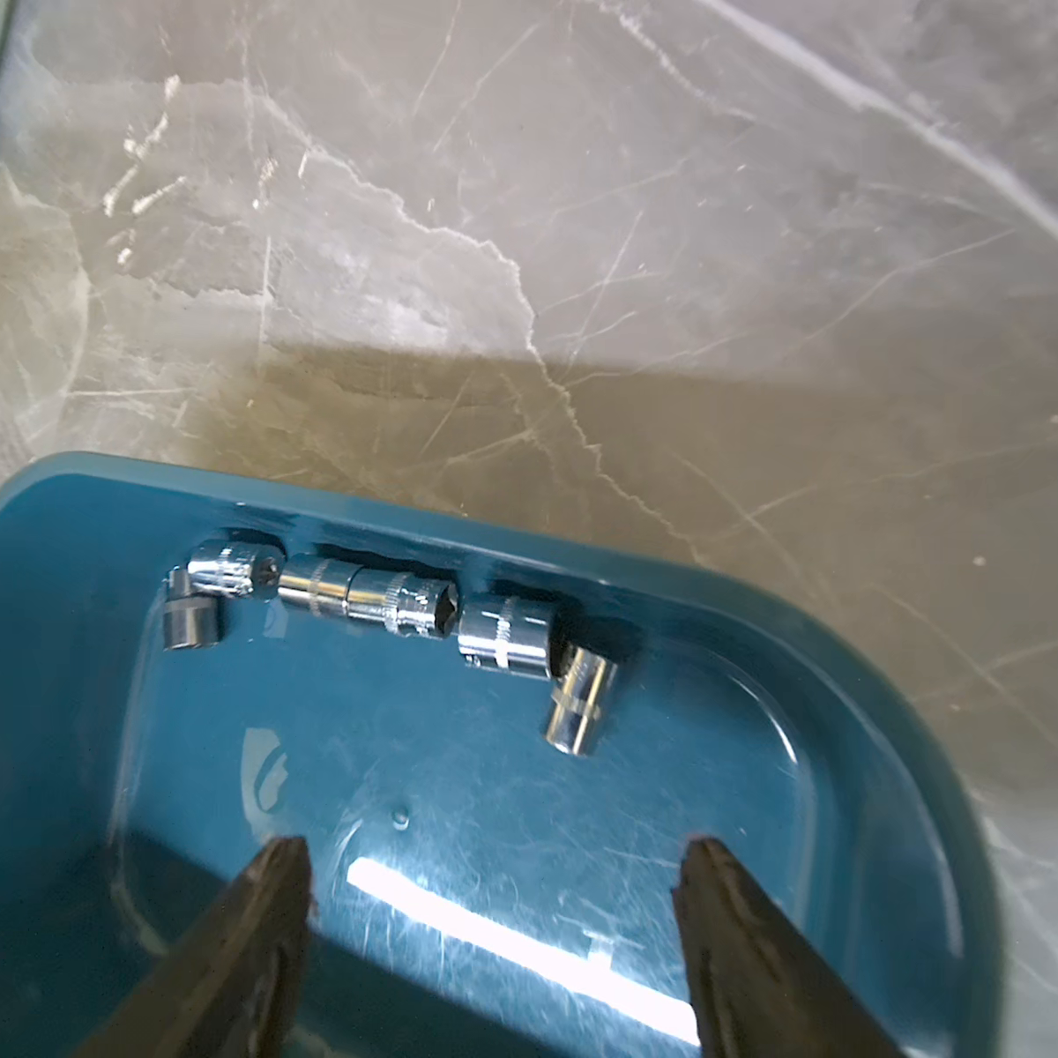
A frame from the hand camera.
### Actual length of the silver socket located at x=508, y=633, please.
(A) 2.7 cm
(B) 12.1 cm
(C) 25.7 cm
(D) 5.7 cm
A

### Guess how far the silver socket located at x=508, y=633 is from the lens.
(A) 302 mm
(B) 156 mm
B

